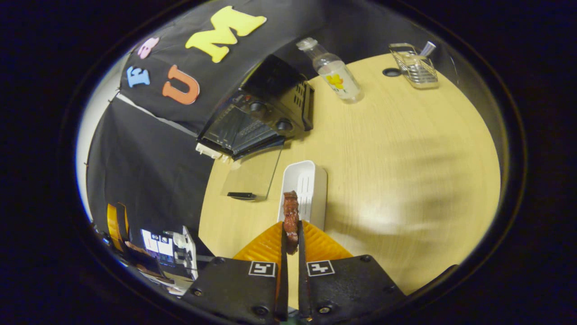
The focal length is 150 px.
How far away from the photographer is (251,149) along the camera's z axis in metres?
0.468

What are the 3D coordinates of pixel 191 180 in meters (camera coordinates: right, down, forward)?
(-0.862, 0.145, 1.055)

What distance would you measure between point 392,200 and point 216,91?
86.9 cm

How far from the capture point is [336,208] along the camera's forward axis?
0.229m

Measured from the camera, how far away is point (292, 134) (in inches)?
13.43

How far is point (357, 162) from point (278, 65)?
0.326 m

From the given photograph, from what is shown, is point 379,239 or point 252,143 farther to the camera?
point 252,143

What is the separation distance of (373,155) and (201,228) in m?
1.020

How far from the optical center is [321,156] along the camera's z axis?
300 millimetres

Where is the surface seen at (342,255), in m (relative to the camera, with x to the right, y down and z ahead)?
(0.036, 0.069, 0.076)

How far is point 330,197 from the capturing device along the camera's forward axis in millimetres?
246

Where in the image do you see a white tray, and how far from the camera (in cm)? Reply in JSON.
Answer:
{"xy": [306, 187], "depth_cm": 26.9}

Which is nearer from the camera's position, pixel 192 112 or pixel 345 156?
pixel 345 156

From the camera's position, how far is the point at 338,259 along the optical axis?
0.066 meters

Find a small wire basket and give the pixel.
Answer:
(414, 65)

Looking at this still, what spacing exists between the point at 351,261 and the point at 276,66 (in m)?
0.415

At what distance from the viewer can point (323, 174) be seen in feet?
0.802

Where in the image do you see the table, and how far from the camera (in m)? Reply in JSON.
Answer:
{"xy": [405, 171], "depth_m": 0.166}

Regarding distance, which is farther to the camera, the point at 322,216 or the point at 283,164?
the point at 283,164

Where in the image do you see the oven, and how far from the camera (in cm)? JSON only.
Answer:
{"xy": [259, 117], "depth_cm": 28.5}

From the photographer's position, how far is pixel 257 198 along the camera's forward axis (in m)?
0.333

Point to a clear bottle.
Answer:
(331,71)
